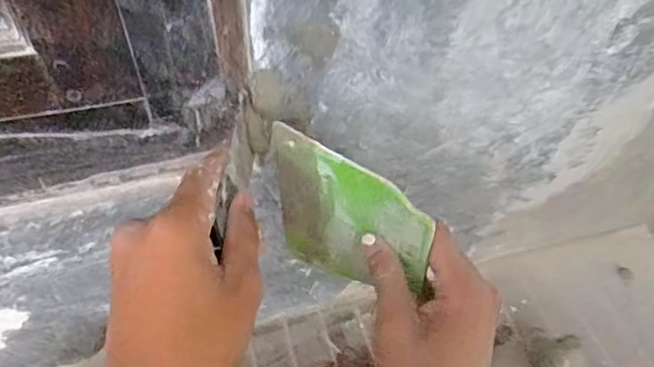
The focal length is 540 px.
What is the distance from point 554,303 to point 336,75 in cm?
42.6

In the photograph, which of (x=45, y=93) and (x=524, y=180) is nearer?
(x=45, y=93)

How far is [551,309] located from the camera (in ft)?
2.010

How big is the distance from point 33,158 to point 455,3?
281 millimetres

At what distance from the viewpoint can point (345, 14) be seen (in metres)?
0.316

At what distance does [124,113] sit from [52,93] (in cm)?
4.2

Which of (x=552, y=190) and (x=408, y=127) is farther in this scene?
(x=552, y=190)

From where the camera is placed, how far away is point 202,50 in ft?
1.043

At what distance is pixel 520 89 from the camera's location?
42.3 centimetres

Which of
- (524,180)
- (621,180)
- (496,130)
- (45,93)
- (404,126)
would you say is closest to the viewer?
(45,93)

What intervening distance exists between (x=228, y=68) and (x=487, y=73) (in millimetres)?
189

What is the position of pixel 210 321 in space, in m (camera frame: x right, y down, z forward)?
(-0.052, 0.062, 0.245)

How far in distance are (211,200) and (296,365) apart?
13.65 inches

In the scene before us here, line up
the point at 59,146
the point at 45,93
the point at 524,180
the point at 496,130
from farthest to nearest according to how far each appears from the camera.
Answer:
1. the point at 524,180
2. the point at 496,130
3. the point at 59,146
4. the point at 45,93

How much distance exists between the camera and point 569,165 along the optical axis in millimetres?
542

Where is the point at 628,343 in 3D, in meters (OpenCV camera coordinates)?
(0.334, 0.178, 0.604)

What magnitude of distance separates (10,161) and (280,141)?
0.558ft

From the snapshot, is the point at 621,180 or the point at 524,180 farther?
the point at 621,180

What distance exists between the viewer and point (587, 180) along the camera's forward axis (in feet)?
1.892

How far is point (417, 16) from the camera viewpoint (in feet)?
1.103

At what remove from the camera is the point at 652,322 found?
0.617 metres

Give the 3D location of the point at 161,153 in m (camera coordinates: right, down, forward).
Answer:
(-0.112, -0.020, 0.368)

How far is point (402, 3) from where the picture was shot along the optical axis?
325 mm
